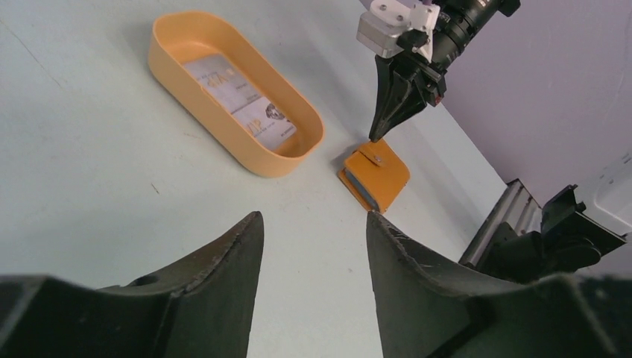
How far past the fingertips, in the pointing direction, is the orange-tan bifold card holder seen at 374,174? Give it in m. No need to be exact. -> The orange-tan bifold card holder seen at 374,174 is 0.17 m ahead.
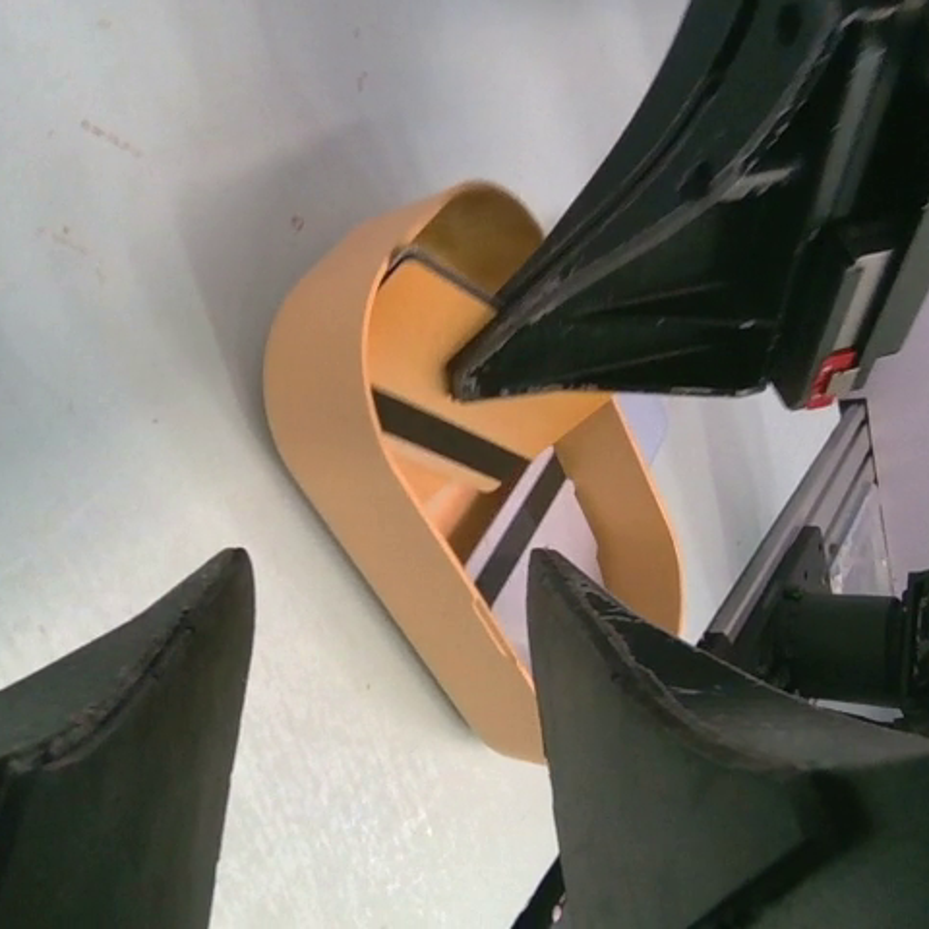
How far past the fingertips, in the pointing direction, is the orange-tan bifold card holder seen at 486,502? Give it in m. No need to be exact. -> The orange-tan bifold card holder seen at 486,502 is 0.09 m ahead.
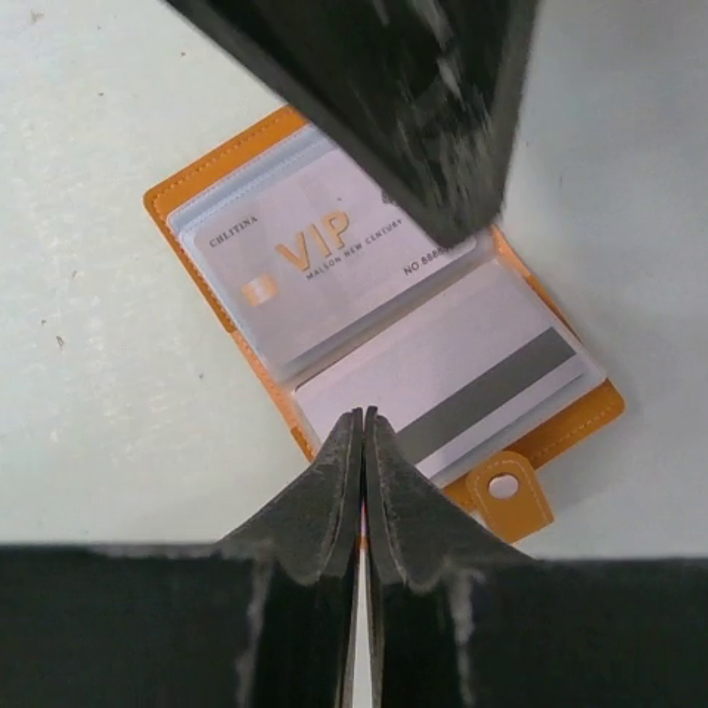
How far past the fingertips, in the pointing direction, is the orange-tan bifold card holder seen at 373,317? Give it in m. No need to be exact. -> The orange-tan bifold card holder seen at 373,317 is 0.07 m ahead.
